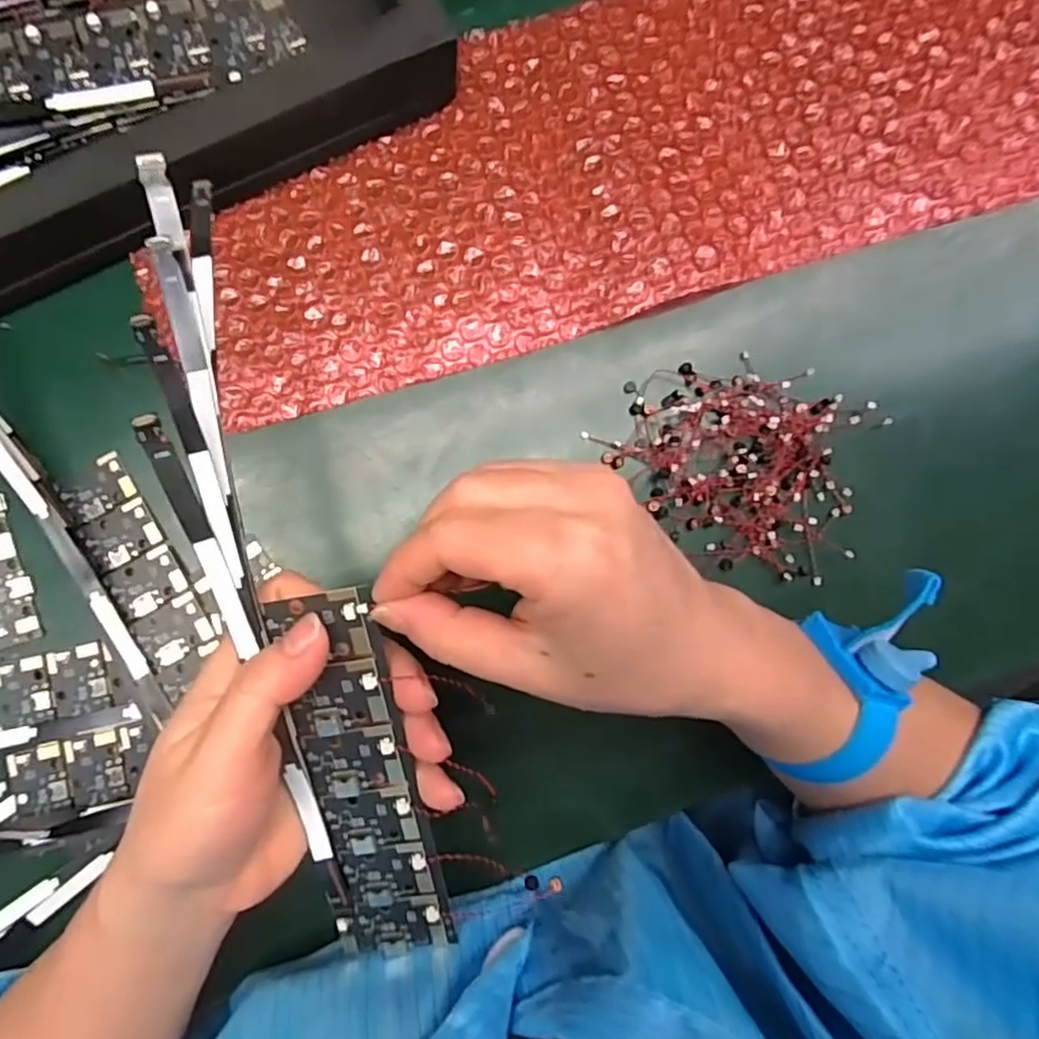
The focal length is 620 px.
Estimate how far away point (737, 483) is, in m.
0.25
